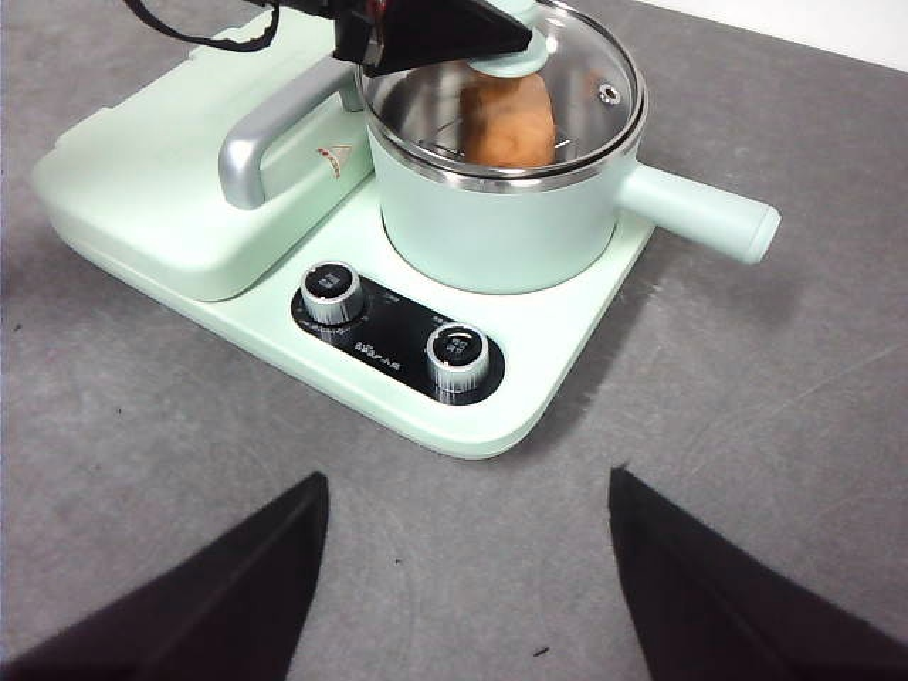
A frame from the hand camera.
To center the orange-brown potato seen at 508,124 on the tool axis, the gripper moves 0.9 inches to the right and 2.2 inches up.
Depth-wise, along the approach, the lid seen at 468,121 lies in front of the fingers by 11.2 inches.
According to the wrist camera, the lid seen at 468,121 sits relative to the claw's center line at 2.2 inches up.
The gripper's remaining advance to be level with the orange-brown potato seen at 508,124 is 10.3 inches.
